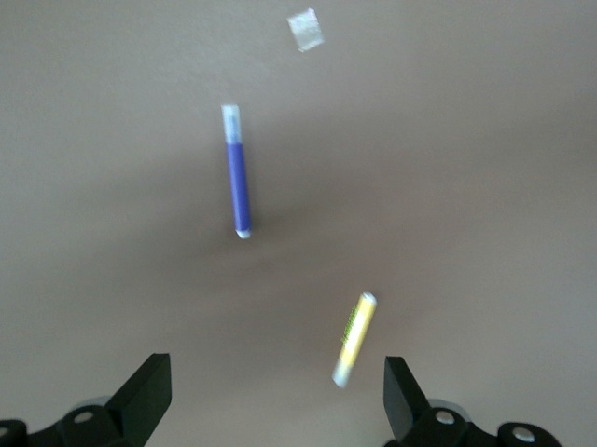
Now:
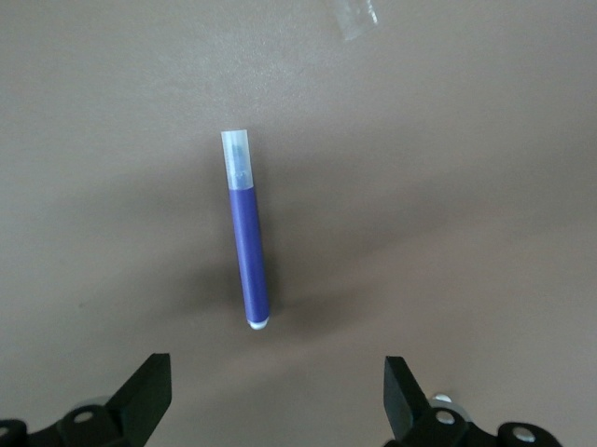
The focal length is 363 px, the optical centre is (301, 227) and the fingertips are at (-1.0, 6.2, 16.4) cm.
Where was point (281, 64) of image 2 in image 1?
[260, 64]
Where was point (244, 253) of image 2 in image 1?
[235, 183]
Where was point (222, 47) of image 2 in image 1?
[223, 51]
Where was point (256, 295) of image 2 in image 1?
[243, 211]
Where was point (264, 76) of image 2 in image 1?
[250, 71]
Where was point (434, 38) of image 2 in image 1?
[359, 49]
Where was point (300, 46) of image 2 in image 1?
[273, 52]
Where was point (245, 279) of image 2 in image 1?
[235, 200]
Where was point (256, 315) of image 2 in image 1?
[243, 223]
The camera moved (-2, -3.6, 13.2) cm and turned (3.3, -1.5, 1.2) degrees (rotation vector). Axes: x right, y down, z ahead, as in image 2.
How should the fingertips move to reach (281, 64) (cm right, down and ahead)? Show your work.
Match in image 1: (260, 64)
Lens distortion: small, but there's too little parallax to triangulate reliably
Depth ≈ 21.3 cm
Right of the camera = (x - centre x) * depth / focal length = (281 - 301) * 21.3 / 363 = -1.2 cm
Down from the camera = (y - centre y) * depth / focal length = (64 - 227) * 21.3 / 363 = -9.6 cm
Offset = (right, down, depth) - fingertips = (-1.2, -9.6, 21.3) - (-1.0, 6.2, 16.4) = (-0.2, -15.8, 4.9) cm
Between the fingers? no
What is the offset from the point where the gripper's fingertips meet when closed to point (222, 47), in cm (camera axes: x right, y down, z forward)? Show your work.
Match in image 1: (223, 51)
Lens distortion: small
Without the rotation = (223, 51) rotated by (-3.3, 1.5, -1.2) degrees = (231, 78)
Shift in y = 78 - 47 = 31 px
Pixels from centre = 78 - 227 = -149 px
Depth = (focal length * move down - pixels from centre * move ahead) / shift = (363 * (-3.6) - (-149) * 13.2) / 31 = (-1306.8 - (-1966.8)) / 31 = 660 / 31 = 21.3 cm
Right of the camera ≈ -4.7 cm
Down from the camera ≈ -10.7 cm
Offset = (right, down, depth) - fingertips = (-4.7, -10.7, 21.3) - (-1.0, 6.2, 16.4) = (-3.7, -16.9, 4.9) cm
Between the fingers? no
